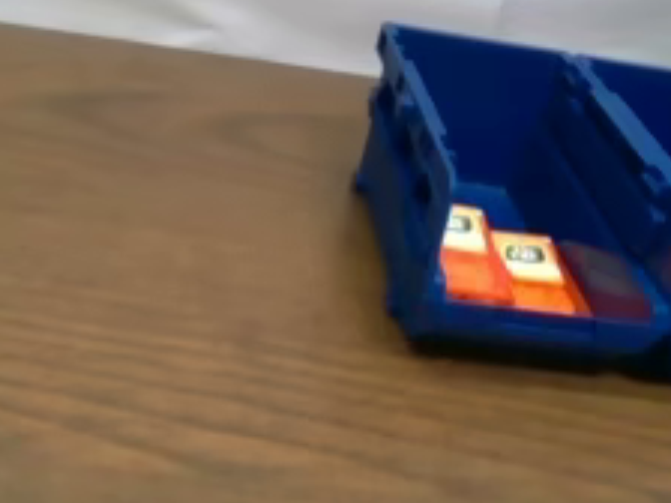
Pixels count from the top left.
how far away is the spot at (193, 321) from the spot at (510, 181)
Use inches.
Approximately 8.3 inches
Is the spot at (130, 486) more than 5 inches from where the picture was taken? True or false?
True
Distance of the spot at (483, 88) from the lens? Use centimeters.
Approximately 49.8 centimeters
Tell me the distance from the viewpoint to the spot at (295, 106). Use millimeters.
Approximately 577 millimeters
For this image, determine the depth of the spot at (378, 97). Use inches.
Approximately 17.9 inches
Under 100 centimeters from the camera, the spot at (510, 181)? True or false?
True
